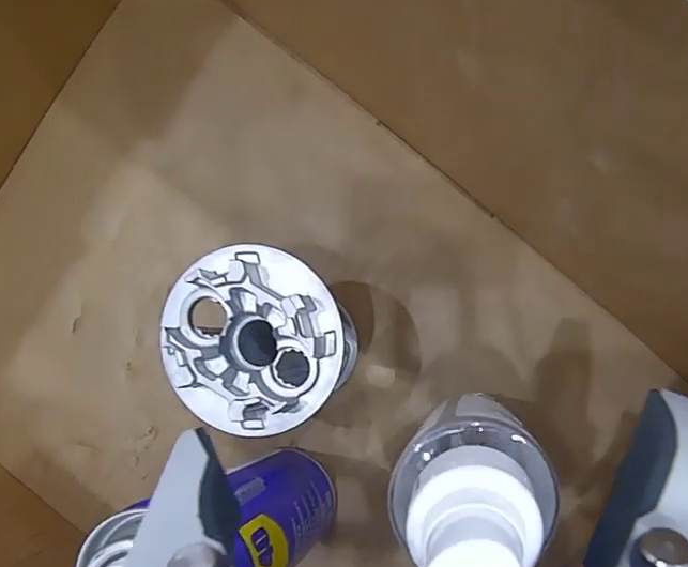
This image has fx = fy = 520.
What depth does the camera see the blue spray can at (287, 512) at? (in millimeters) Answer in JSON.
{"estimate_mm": 171}

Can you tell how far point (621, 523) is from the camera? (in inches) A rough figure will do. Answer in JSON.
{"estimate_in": 3}

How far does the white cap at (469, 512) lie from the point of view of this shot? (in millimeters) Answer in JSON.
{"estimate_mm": 83}

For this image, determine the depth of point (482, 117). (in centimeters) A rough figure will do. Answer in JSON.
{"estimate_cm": 15}

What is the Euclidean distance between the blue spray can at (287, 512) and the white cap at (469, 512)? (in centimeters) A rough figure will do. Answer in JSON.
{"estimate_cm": 11}

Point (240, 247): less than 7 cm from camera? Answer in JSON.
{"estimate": false}

